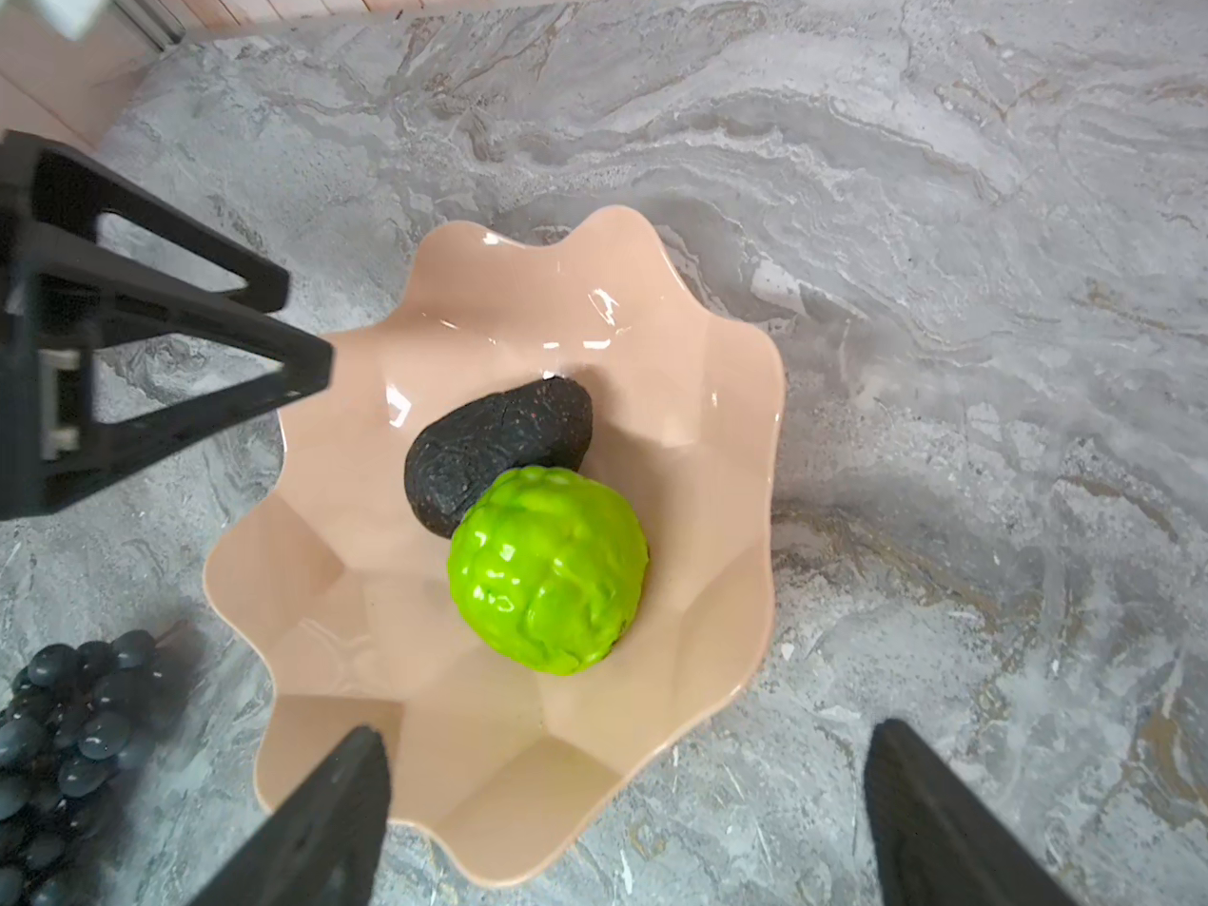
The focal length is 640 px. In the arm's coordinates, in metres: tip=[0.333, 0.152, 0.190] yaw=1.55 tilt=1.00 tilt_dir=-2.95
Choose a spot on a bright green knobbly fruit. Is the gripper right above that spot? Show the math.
Bright green knobbly fruit: at (548, 571)
Spot straight below the gripper: (761, 759)
Offset right in the picture: about -0.057 m
Offset up in the picture: about 0.054 m
Picture right, in the arm's axes = (cos(yaw), sin(yaw)) = (cos(1.55), sin(1.55)) = (0.021, 1.000)
Picture up, in the arm's axes = (-sin(yaw), cos(yaw)) = (-1.000, 0.021)
Move = offset right * picture right + offset up * picture up = -0.057 * (0.021, 1.000) + 0.054 * (-1.000, 0.021) = (-0.055, -0.056) m
New position = tip + move = (0.333, 0.152) + (-0.055, -0.056) = (0.278, 0.096) m
Distance to move = sqrt((-0.055)^2 + (-0.056)^2) = 0.078 m
Lined up (within 0.02 m)? 0.078 >= 0.02, so no
